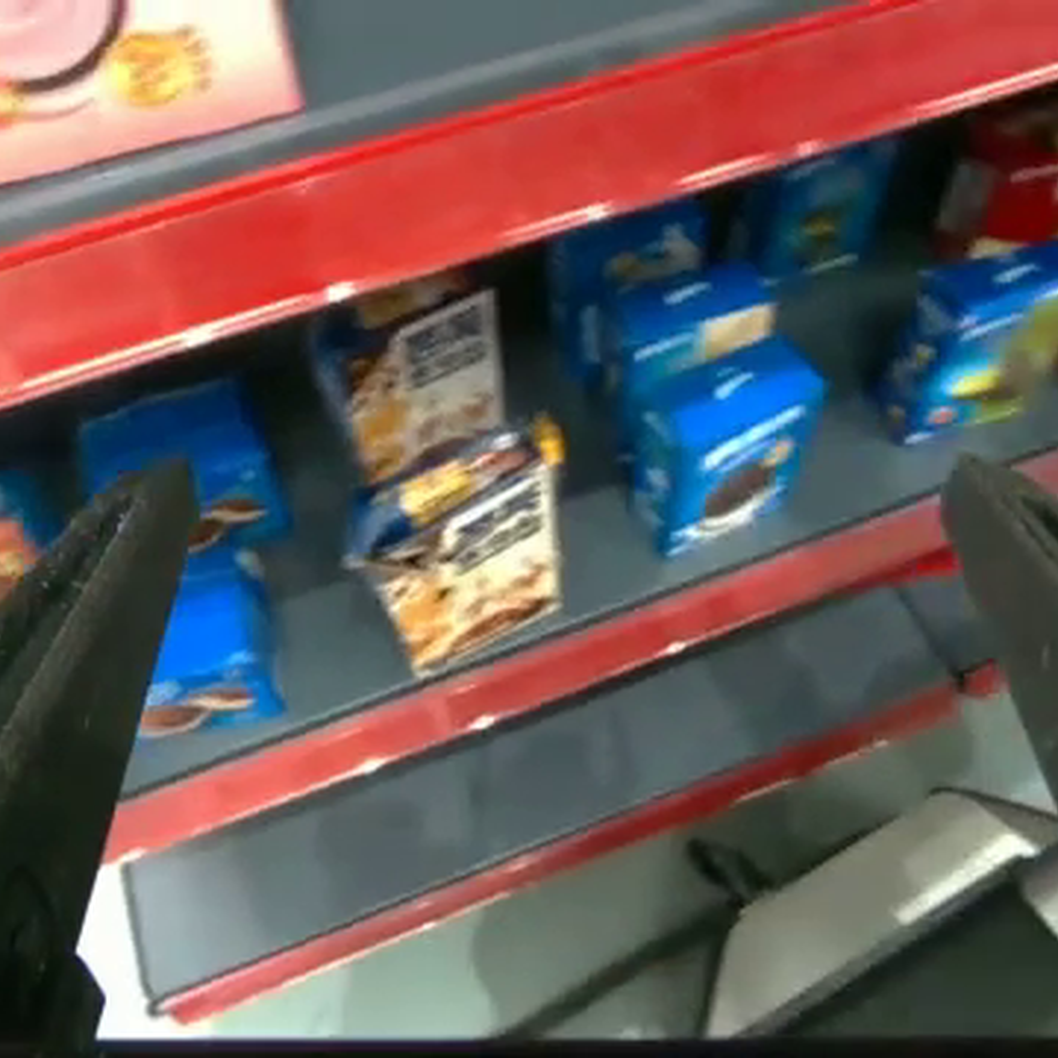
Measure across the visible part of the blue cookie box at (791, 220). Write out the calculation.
Actual size ≈ 11.5 cm
Endpoints: (731, 238), (884, 194)
Apparent size = √((884 − 731)² + (238 − 194)²) = 159 px
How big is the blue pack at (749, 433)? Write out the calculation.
Actual size ≈ 12.0 cm
Endpoints: (633, 483), (819, 404)
Apparent size = √((819 − 633)² + (483 − 404)²) = 202 px
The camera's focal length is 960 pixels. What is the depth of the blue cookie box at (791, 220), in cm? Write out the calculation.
Distance from the camera = focal length × actual size / apparent size = 960 × 11.5 / 159 = 69.4 cm
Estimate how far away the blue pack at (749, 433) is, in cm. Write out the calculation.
Distance from the camera = focal length × actual size / apparent size = 960 × 12.0 / 202 = 57.0 cm
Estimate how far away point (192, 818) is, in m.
0.591
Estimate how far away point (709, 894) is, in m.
1.030
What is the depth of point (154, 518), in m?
0.111
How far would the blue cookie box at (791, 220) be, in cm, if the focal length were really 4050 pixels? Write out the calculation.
Distance from the camera = focal length × actual size / apparent size = 4050 × 11.5 / 159 = 292.9 cm
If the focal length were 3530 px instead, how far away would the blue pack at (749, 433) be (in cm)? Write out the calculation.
Distance from the camera = focal length × actual size / apparent size = 3530 × 12.0 / 202 = 209.7 cm
